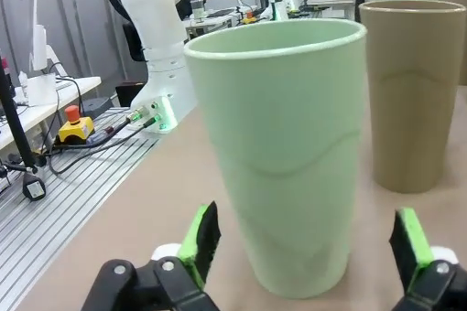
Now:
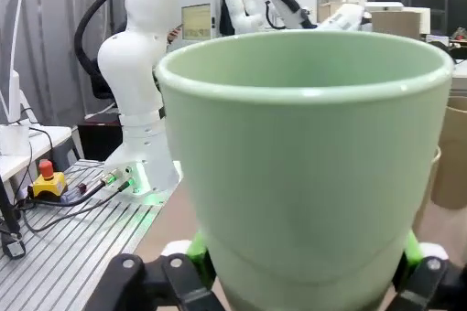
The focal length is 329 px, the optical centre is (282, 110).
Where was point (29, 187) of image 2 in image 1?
[57, 134]
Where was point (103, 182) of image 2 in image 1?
[128, 119]
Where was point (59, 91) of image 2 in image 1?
[96, 60]
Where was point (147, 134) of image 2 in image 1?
[173, 66]
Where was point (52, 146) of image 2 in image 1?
[80, 94]
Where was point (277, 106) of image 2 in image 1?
moved
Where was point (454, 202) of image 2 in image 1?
out of view
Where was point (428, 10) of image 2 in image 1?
out of view
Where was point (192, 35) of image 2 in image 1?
out of view
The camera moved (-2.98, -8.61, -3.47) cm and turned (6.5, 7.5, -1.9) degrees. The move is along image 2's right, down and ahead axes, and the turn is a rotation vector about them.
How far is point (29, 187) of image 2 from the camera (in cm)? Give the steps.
In image 1: (57, 134)
Lens distortion: too large to triangulate
Estimated depth: about 71.8 cm
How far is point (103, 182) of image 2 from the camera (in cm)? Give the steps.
In image 1: (128, 119)
Lens distortion: too large to triangulate
Estimated depth: about 70.6 cm
